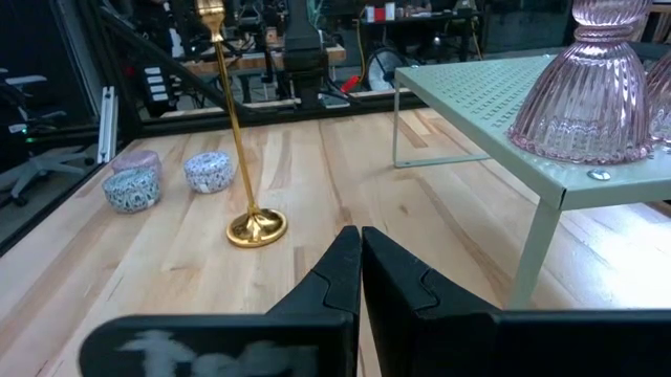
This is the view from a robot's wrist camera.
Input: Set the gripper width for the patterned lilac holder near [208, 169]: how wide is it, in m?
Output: 0.060 m
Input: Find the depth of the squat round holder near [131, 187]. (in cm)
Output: 41.4 cm
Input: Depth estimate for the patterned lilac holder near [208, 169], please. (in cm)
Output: 44.1 cm
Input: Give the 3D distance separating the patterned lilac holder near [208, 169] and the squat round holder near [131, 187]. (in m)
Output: 0.092 m
